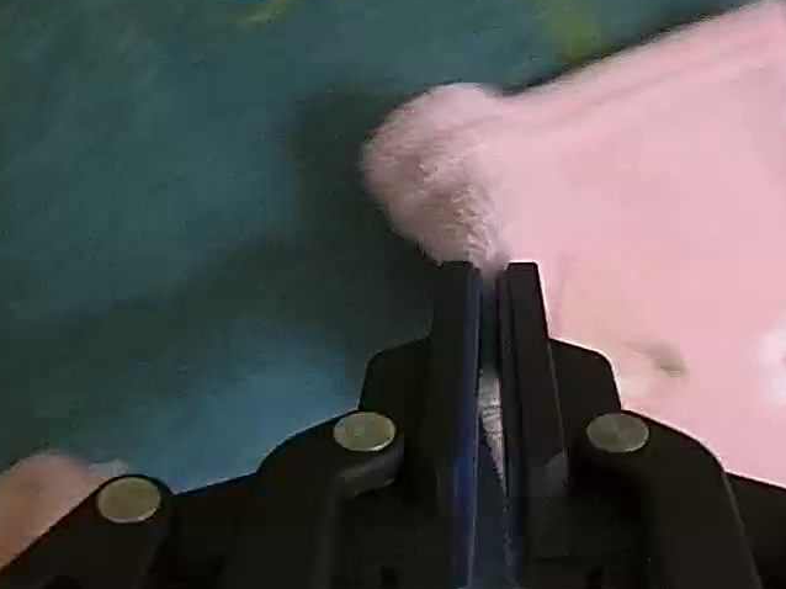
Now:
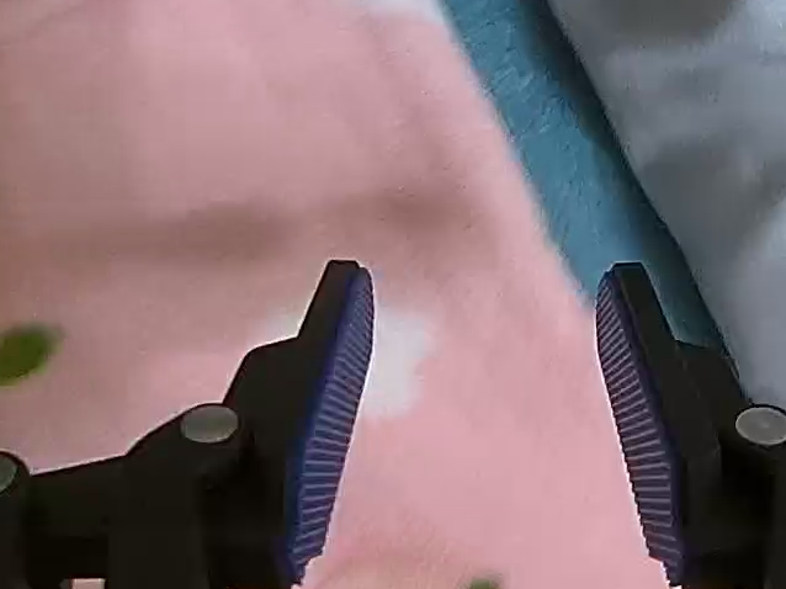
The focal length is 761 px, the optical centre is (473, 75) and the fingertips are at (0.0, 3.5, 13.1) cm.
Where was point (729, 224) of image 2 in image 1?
out of view
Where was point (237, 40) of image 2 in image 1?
[746, 135]
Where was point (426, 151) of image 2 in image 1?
out of view
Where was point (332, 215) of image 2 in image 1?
out of view
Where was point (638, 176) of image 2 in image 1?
out of view
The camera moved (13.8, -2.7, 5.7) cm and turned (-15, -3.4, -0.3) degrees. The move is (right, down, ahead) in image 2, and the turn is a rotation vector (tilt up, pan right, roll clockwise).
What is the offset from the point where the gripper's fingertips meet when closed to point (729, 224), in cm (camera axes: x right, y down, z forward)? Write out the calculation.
Same point in image 1: out of view, so can't triangulate
Depth by eye ≈ 16.5 cm
Right of the camera ≈ 5.9 cm
Down from the camera ≈ 3.4 cm
From the fingertips = (right, down, depth) − fingertips = (5.9, 3.4, 16.5) − (0.0, 3.5, 13.1) = (5.9, -0.1, 3.4) cm
If I closed now, would that point be between the fingertips? no
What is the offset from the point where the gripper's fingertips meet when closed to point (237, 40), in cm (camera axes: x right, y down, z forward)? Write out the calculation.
Same point in image 1: (746, 135)
Lens distortion: small
Without the rotation = (746, 135) rotated by (15, 3.4, 0.3) degrees = (803, -65)
Shift in x = 803 − 237 = 566 px
Pixels from centre = 803 − 473 = 330 px
Depth = (focal length × move right − pixels from centre × move ahead) ÷ shift = (761 × 13.8 − 330 × 5.7) ÷ 566 = (10501.8 − 1881) ÷ 566 = 8620.8 ÷ 566 = 15.2 cm
Right of the camera ≈ -4.9 cm
Down from the camera ≈ -0.7 cm
From the fingertips = (right, down, depth) − fingertips = (-4.9, -0.7, 15.2) − (0.0, 3.5, 13.1) = (-4.9, -4.2, 2.1) cm
If I closed now, would that point be between the fingertips? no
